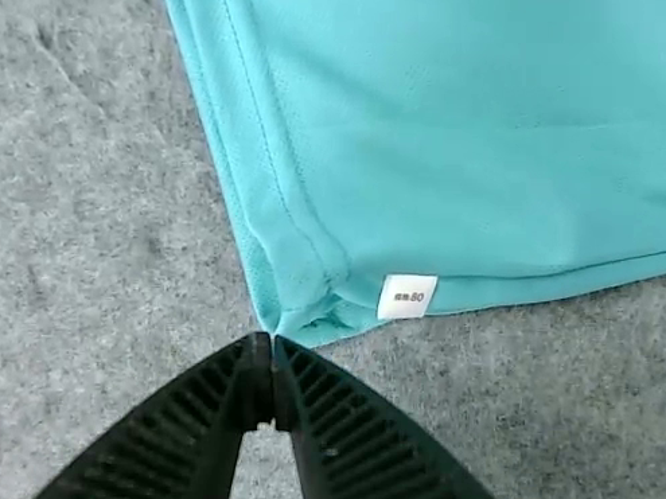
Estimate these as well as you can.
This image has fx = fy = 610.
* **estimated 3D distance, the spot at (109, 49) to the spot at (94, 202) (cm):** 4.8
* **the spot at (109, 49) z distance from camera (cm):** 18.7
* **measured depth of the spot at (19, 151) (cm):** 18.9
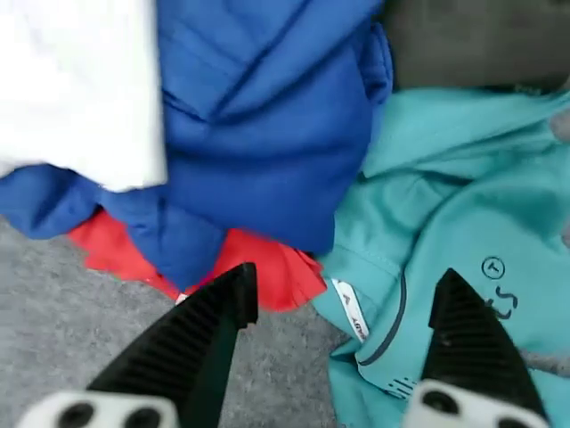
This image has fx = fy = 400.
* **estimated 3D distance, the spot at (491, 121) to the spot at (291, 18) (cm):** 12.3
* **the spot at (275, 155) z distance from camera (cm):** 13.1
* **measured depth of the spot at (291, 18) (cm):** 10.8
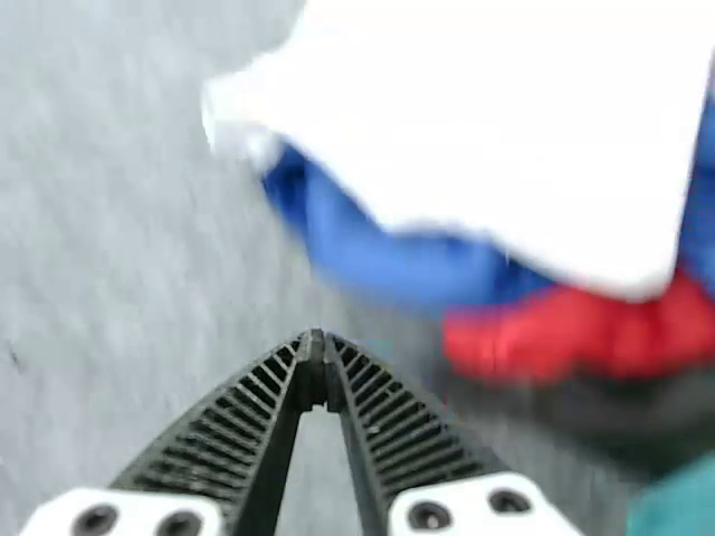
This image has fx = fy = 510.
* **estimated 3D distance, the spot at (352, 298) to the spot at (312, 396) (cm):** 9.1
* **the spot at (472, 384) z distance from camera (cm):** 18.4
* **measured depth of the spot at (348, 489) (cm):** 17.4
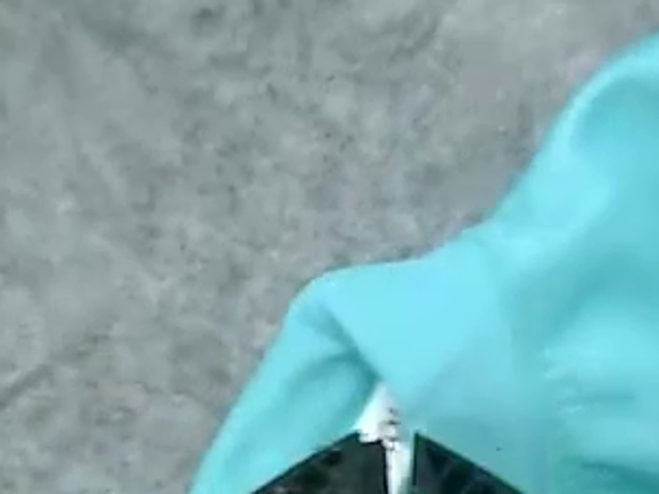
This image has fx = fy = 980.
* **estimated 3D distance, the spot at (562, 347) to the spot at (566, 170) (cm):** 2.8
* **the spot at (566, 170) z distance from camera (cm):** 15.0
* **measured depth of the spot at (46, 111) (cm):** 15.6
